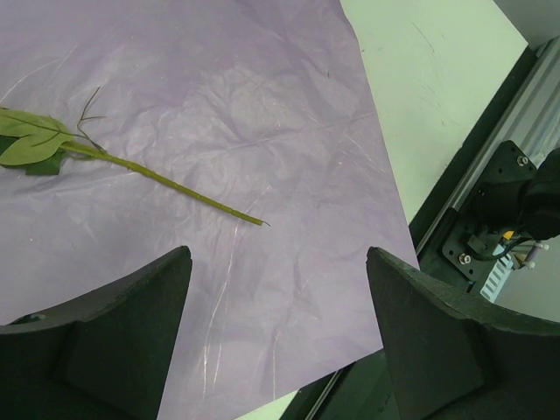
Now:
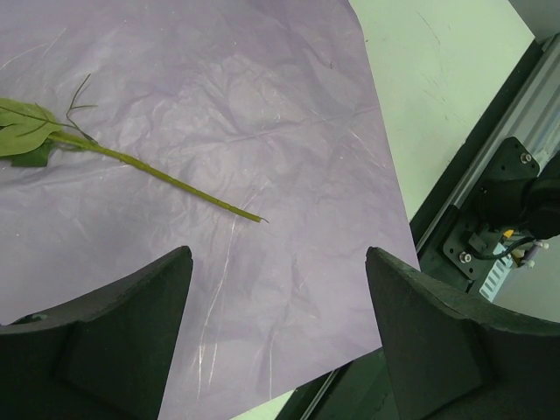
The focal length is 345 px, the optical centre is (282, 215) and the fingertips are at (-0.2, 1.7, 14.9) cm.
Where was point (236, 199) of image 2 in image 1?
[239, 204]
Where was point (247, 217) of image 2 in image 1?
[249, 220]
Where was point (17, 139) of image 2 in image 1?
[31, 149]
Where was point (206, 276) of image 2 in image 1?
[211, 279]
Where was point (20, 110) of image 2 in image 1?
[35, 122]
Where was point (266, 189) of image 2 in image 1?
[267, 194]
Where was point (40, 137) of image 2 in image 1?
[53, 147]
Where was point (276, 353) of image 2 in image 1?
[279, 354]
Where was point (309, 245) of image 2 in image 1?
[310, 248]
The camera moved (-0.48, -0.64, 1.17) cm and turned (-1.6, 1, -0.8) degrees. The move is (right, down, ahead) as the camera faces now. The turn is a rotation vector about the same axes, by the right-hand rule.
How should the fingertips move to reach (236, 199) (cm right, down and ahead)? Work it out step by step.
Same point in image 1: (239, 204)
Lens distortion: small
Without the rotation = (239, 204) rotated by (1.6, -1, 0.8) degrees = (233, 194)
Parallax in y = 194 - 199 = -5 px, too small to triangulate
Depth ≈ 34.4 cm
Right of the camera = (x - centre x) * depth / focal length = (236 - 282) * 34.4 / 345 = -4.6 cm
Down from the camera = (y - centre y) * depth / focal length = (199 - 215) * 34.4 / 345 = -1.6 cm
Offset = (right, down, depth) - fingertips = (-4.6, -1.6, 34.4) - (-0.2, 1.7, 14.9) = (-4.4, -3.3, 19.5) cm
Between the fingers? no
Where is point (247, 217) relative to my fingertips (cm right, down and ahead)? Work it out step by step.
Same point in image 1: (249, 220)
Lens distortion: small
Without the rotation = (249, 220) rotated by (1.6, -1, 0.8) degrees = (243, 210)
Parallax in y = 210 - 217 = -7 px, too small to triangulate
Depth ≈ 32.5 cm
Right of the camera = (x - centre x) * depth / focal length = (247 - 282) * 32.5 / 345 = -3.3 cm
Down from the camera = (y - centre y) * depth / focal length = (217 - 215) * 32.5 / 345 = 0.2 cm
Offset = (right, down, depth) - fingertips = (-3.3, 0.2, 32.5) - (-0.2, 1.7, 14.9) = (-3.1, -1.5, 17.6) cm
Between the fingers? no
